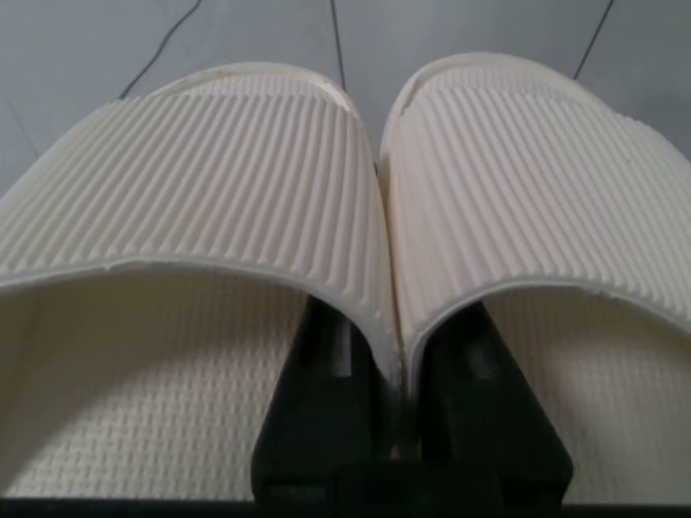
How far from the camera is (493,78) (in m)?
0.159

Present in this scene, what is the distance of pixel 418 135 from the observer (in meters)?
0.128

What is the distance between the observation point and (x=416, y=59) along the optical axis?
410 millimetres

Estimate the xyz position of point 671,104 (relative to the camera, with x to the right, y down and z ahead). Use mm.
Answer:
(164, -78, 231)

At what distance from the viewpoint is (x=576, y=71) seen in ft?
0.886

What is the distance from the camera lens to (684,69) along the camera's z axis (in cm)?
21.7

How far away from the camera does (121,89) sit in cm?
95.9

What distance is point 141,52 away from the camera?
96.4 centimetres

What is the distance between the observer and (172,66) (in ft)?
3.127

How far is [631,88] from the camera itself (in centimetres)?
24.5
